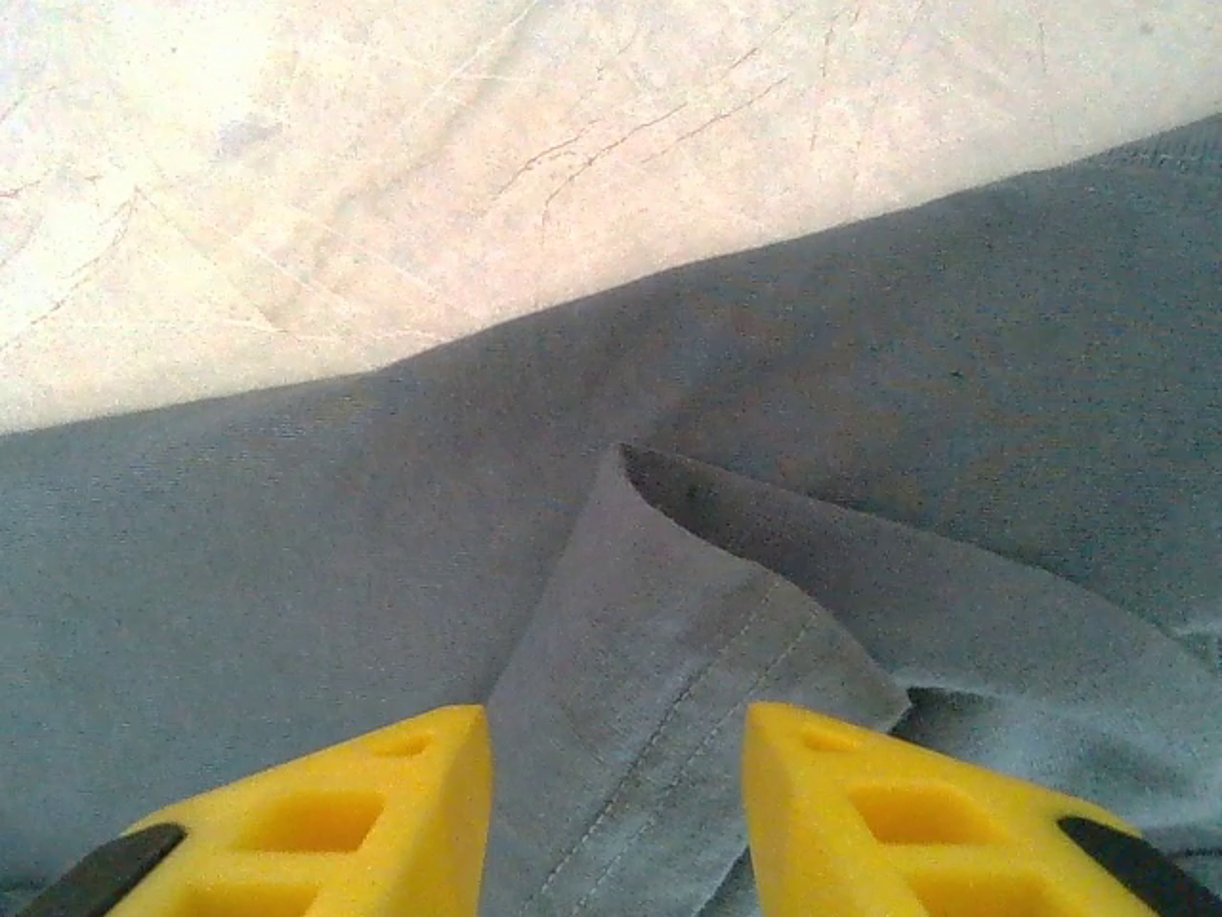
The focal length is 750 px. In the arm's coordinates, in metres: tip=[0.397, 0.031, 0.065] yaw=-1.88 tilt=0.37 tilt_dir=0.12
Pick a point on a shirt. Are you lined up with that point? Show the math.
Shirt: at (659, 633)
Where the gripper would land: (641, 656)
Offset right in the picture ≈ 0.003 m
Offset up in the picture ≈ 0.003 m
Picture right, in the arm's axes = (cos(yaw), sin(yaw)) = (cos(-1.88), sin(-1.88)) = (-0.304, -0.953)
Picture up, in the arm's axes = (-sin(yaw), cos(yaw)) = (0.953, -0.304)
Move = offset right × picture right + offset up × picture up = 0.003 × (-0.304, -0.953) + 0.003 × (0.953, -0.304) = (0.002, -0.004) m
Goal = tip + move = (0.397, 0.031) + (0.002, -0.004) = (0.399, 0.027) m
Length of the move = √(0.002² + (-0.004)²) = 0.004 m
Lined up (within 0.02 m)? 0.004 < 0.02, so yes
